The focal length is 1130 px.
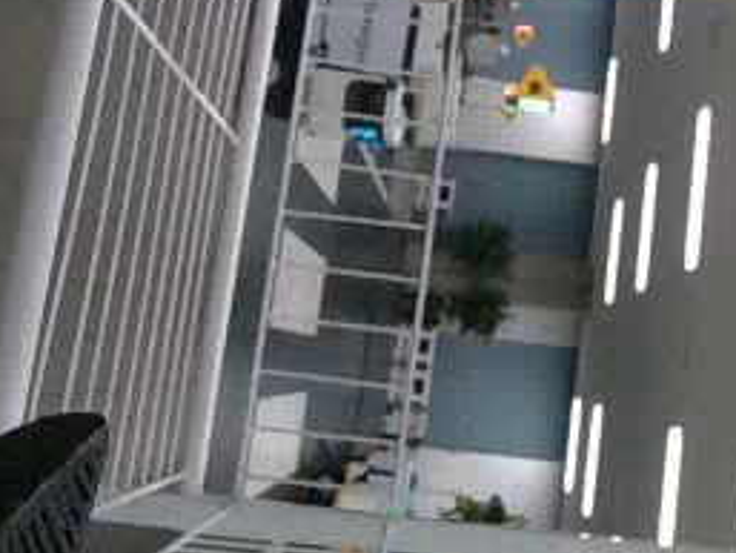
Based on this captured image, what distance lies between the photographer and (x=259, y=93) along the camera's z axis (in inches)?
23.05

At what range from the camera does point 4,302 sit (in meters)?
0.33

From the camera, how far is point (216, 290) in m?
0.57

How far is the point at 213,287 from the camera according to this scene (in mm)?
568
